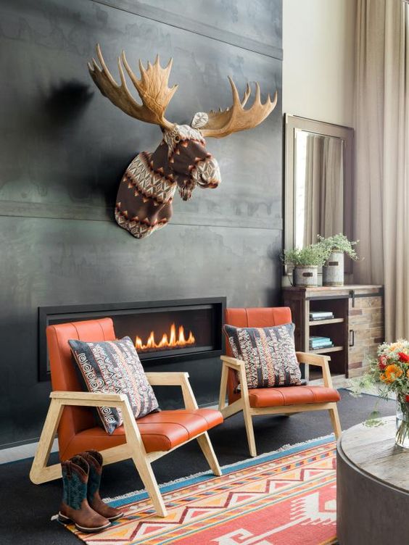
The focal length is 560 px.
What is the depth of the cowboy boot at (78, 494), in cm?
247.7
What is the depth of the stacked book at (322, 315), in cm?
480.9
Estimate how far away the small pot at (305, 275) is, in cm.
477.3
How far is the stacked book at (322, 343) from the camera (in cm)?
483.6
